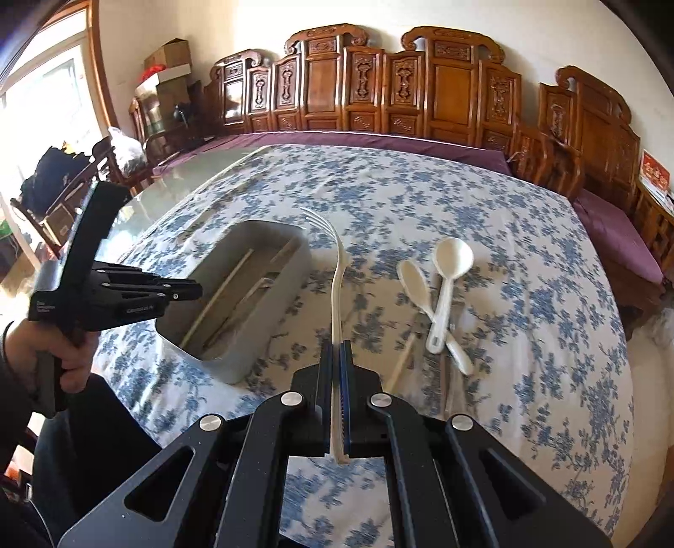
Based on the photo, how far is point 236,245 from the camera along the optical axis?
0.36 m

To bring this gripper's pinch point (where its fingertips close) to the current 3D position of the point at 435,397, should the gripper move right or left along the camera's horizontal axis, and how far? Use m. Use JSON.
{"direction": "right", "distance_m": 0.096}

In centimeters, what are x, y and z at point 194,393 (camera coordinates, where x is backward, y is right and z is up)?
(-24.0, -15.8, -12.1)

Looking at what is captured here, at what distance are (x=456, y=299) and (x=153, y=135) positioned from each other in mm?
2020

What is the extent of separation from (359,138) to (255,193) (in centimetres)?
82.7

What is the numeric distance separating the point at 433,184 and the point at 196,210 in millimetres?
537

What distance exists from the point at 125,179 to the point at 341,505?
2.07 metres

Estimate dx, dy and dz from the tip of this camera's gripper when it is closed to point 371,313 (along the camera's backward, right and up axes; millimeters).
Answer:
(-169, 40, 3)

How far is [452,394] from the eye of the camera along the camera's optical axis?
21.9cm

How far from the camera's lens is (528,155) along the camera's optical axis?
2.176 feet

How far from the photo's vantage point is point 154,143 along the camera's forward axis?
1.29m

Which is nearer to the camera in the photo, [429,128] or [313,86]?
[429,128]

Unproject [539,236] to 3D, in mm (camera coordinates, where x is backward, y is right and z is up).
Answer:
(-374, 386, 91)

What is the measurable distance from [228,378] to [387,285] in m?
0.22

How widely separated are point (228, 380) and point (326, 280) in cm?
17.6

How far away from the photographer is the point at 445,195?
47.3 centimetres

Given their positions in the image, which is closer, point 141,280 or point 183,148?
point 141,280

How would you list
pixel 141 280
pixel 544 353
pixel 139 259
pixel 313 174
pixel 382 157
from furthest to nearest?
pixel 382 157 > pixel 313 174 > pixel 139 259 > pixel 544 353 > pixel 141 280

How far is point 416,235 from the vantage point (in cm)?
38.9

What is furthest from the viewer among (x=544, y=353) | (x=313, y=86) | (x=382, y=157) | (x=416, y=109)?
(x=313, y=86)

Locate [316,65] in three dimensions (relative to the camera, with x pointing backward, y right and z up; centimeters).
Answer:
(-108.8, -11.1, 124.5)

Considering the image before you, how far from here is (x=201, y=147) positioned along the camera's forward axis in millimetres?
1429

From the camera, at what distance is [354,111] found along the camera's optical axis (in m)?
1.17

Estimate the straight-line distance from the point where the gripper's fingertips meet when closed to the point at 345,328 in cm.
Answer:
15.8

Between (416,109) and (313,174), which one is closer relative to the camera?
(313,174)

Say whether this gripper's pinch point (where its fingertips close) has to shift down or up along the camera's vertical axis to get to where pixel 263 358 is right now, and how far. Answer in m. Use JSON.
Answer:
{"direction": "down", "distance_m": 0.044}

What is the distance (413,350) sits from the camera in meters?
0.26
